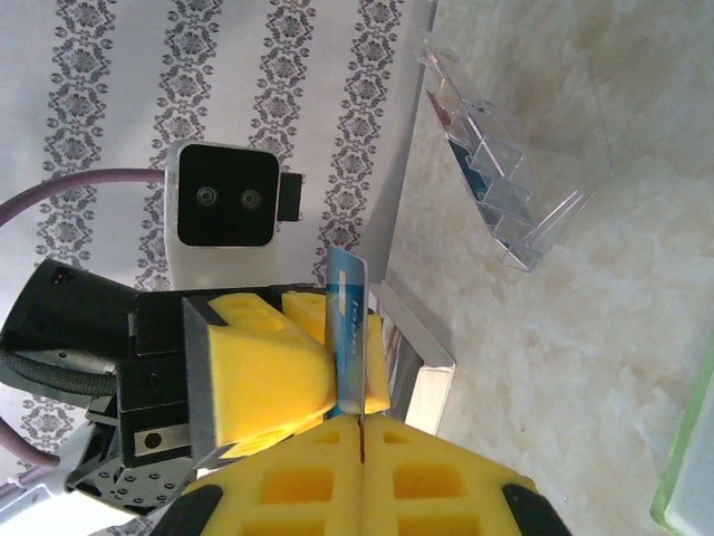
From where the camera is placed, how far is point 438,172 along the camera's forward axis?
552 mm

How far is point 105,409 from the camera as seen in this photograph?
247 mm

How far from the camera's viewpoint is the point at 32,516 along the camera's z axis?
0.283 metres

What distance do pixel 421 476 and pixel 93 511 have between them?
301mm

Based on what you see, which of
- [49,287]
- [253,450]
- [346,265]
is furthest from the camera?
[49,287]

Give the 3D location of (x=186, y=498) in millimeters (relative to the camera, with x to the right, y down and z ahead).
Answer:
(-24, 31, 60)

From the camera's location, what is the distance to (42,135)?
23.27 inches

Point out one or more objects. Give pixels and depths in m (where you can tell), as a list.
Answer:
- clear tiered stand (502, 189)
- card (348, 319): 0.109 m

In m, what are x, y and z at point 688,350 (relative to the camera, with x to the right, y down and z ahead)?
(0.171, 0.040, 0.224)

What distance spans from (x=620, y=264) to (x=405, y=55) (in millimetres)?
558

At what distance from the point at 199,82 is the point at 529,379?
588 millimetres

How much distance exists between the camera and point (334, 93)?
685 mm

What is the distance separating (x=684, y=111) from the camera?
24.5 centimetres

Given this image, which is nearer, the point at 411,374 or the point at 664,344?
the point at 664,344

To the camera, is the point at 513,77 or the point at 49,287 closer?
the point at 49,287

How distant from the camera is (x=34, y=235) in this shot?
1.996 ft

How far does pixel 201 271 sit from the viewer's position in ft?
0.612

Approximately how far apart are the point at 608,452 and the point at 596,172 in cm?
18.2
